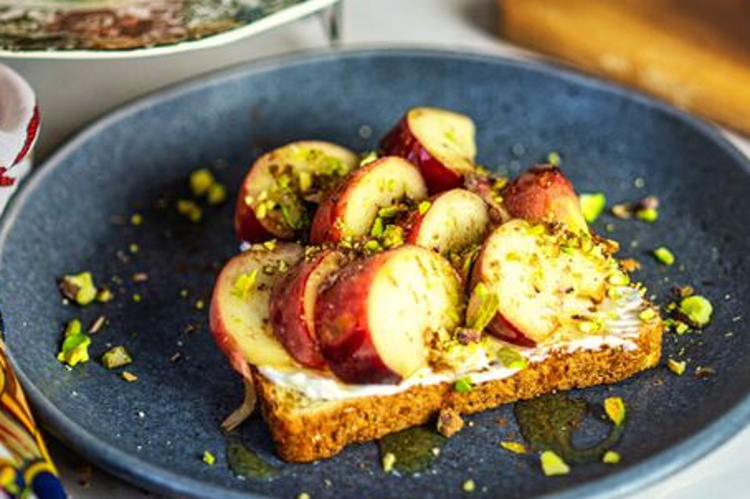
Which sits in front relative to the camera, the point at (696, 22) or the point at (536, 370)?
the point at (536, 370)
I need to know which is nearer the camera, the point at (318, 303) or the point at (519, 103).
the point at (318, 303)
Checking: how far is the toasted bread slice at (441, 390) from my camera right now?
about 85.4 cm
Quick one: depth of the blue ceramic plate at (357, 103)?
about 98.2 cm
